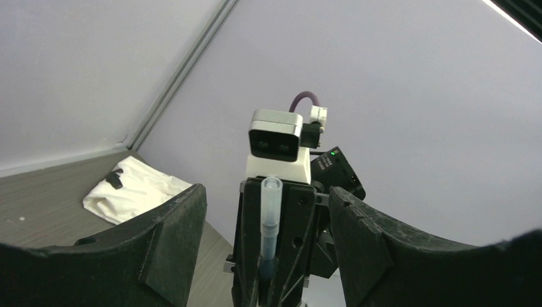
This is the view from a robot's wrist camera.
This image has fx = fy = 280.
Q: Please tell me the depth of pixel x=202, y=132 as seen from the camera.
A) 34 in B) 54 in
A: A)
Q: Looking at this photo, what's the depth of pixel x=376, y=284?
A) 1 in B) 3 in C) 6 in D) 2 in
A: B)
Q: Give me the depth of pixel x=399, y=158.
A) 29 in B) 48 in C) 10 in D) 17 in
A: A)
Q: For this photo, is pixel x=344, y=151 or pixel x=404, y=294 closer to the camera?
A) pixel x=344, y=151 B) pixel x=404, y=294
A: B)
